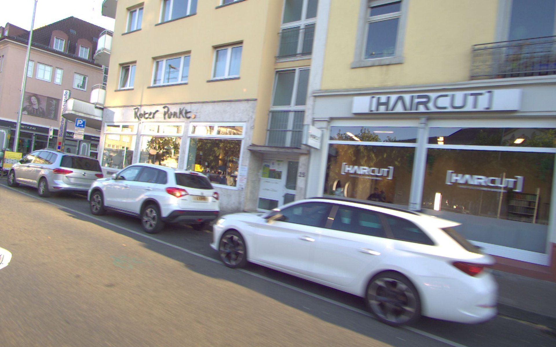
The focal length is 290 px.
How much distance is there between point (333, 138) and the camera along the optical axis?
33.1ft

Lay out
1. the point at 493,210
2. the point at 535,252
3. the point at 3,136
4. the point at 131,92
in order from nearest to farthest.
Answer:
1. the point at 535,252
2. the point at 493,210
3. the point at 131,92
4. the point at 3,136

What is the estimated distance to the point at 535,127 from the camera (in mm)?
6830

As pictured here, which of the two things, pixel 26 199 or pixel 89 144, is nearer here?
pixel 26 199

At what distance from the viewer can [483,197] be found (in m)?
11.3

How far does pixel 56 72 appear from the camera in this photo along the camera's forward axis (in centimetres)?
2915

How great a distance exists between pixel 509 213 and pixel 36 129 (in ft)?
123

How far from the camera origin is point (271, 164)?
37.5ft

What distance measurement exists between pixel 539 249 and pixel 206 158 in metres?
16.4

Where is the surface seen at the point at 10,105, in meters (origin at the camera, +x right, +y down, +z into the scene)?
(-25.54, -6.95, 27.15)

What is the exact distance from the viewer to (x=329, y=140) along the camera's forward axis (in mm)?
9526

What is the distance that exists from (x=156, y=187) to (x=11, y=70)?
31781 mm

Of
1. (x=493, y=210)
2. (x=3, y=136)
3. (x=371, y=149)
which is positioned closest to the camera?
(x=493, y=210)

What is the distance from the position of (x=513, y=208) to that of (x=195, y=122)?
13.1 m

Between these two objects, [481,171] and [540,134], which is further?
[481,171]

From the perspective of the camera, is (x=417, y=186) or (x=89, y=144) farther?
(x=89, y=144)

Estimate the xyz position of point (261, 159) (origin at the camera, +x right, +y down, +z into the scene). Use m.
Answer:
(-0.72, -0.85, 11.56)

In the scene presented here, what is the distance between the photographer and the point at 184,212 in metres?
6.68

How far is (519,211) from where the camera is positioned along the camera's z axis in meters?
10.5

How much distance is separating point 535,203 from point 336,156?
7562 mm

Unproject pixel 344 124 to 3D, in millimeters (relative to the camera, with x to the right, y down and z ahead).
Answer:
(2121, -1770, 9263)

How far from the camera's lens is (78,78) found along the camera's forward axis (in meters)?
30.3

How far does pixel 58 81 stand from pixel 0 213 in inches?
1409
